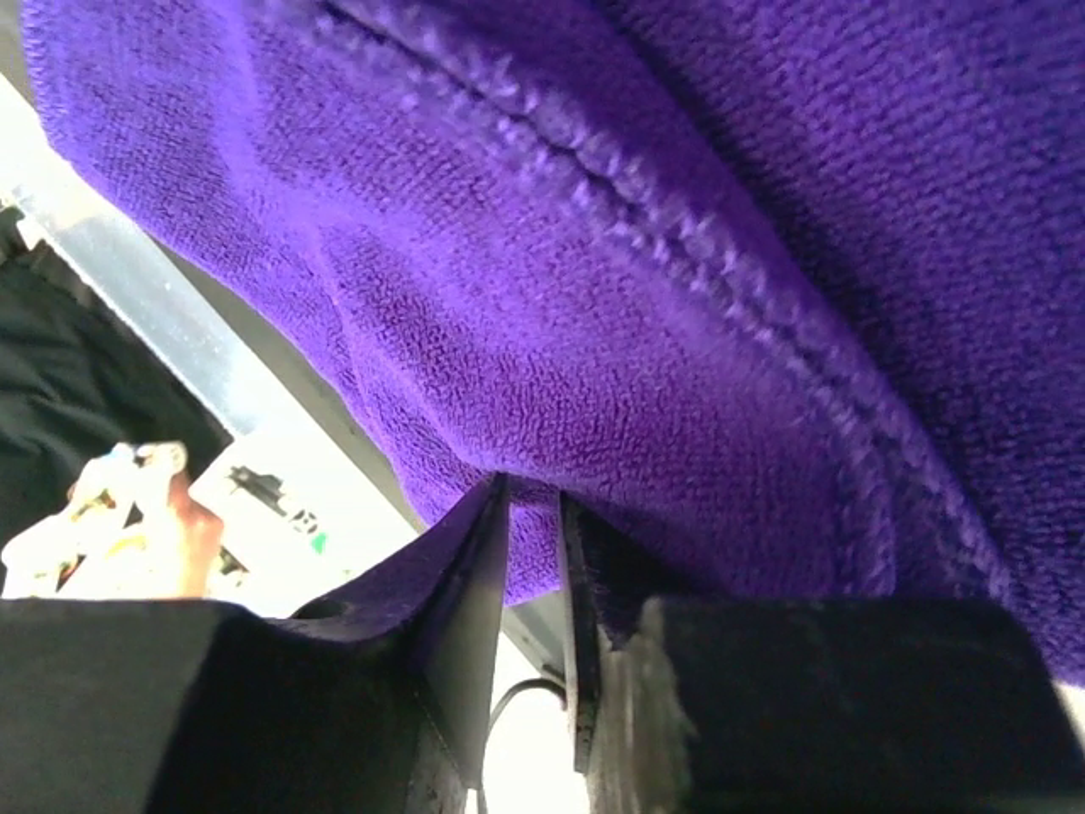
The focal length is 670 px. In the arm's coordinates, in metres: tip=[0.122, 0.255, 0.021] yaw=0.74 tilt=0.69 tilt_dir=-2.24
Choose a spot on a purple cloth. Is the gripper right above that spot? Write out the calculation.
Purple cloth: pixel (717, 270)
Going straight down, the gripper lands at: (532, 486)
Error right in the image ≈ 0.028 m
Error up in the image ≈ 0.081 m
Image right, in the arm's axes = (cos(yaw), sin(yaw)) = (cos(0.74), sin(0.74)) = (0.738, 0.674)
Image up, in the arm's axes = (-sin(yaw), cos(yaw)) = (-0.674, 0.738)
Move = error right × image right + error up × image up = 0.028 × (0.738, 0.674) + 0.081 × (-0.674, 0.738) = (-0.034, 0.079) m
Target = tip + move = (0.122, 0.255) + (-0.034, 0.079) = (0.088, 0.334) m
Distance to move = √((-0.034)² + 0.079²) = 0.086 m
Lined up (within 0.02 m)? 0.086 ≥ 0.02, so no
